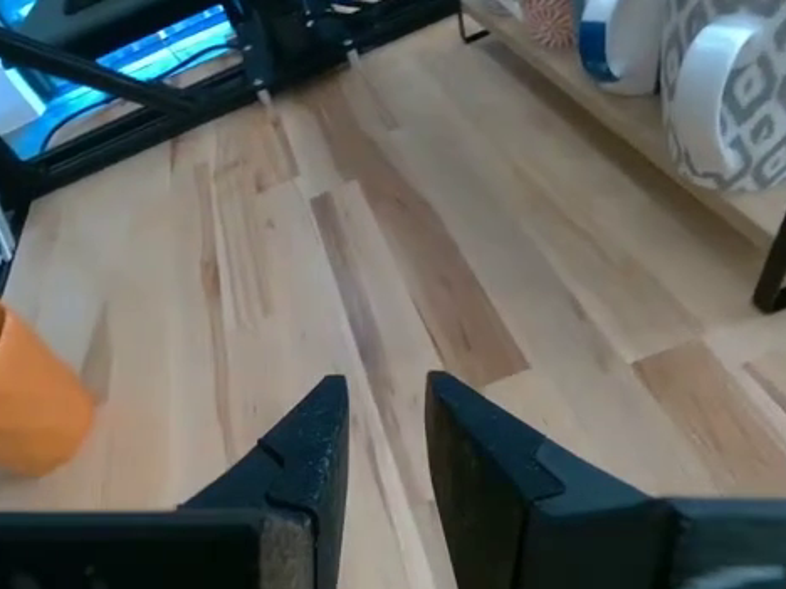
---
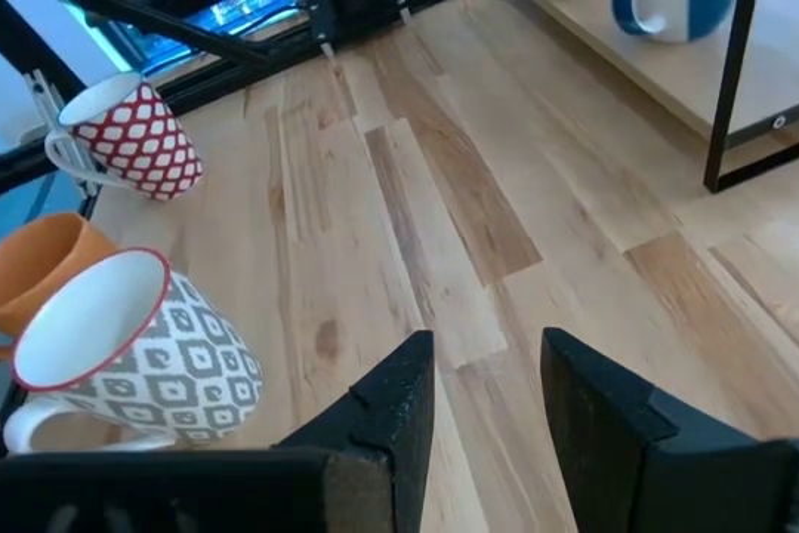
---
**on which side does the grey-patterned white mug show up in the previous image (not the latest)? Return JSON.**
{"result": "right"}

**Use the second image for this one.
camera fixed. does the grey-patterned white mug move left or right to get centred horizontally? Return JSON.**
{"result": "right"}

